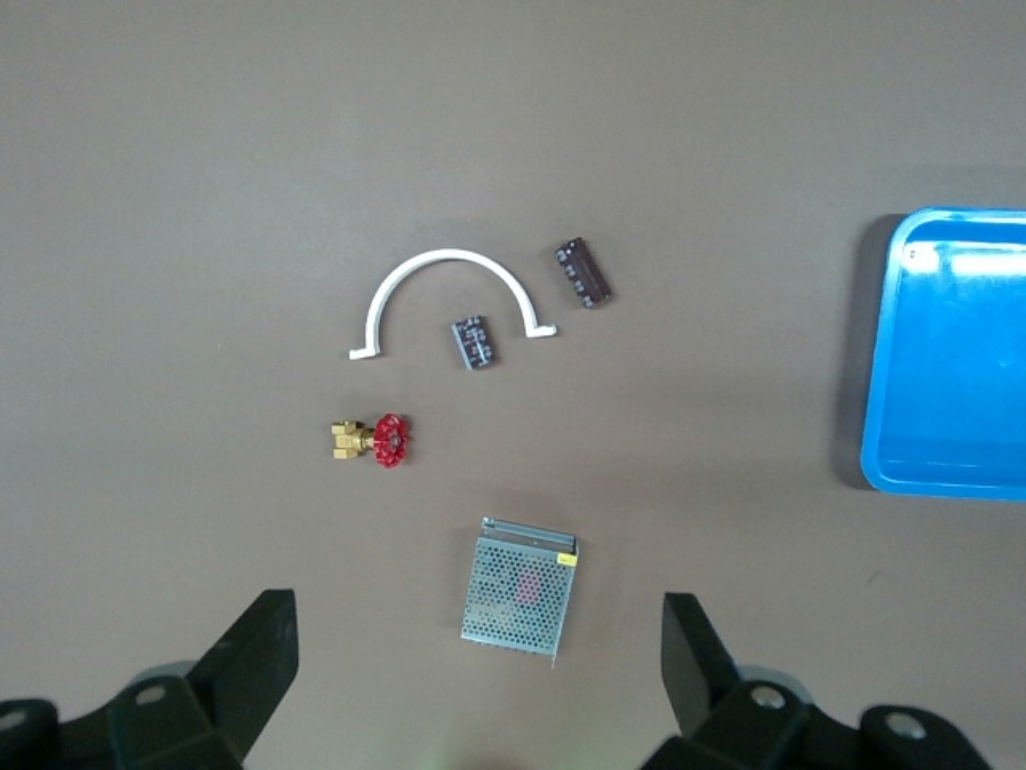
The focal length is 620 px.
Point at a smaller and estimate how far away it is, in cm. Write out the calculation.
Position in the image: (472, 336)
Endpoints: (466, 320), (482, 367)
Span in the image = sqrt((482 - 466)^2 + (367 - 320)^2) = 50 px
True span ≈ 4.7 cm
Depth = focal length * true span / span in the image = 620 * 4.7 / 50 = 58.3 cm
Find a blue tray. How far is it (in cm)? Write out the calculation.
Position in the image: (946, 413)
Endpoints: (943, 209), (943, 496)
Span in the image = 496 - 209 = 287 px
True span ≈ 26.3 cm
Depth = focal length * true span / span in the image = 620 * 26.3 / 287 = 56.8 cm
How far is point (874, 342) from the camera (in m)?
0.592
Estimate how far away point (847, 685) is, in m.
0.645
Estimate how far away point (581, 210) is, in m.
0.589
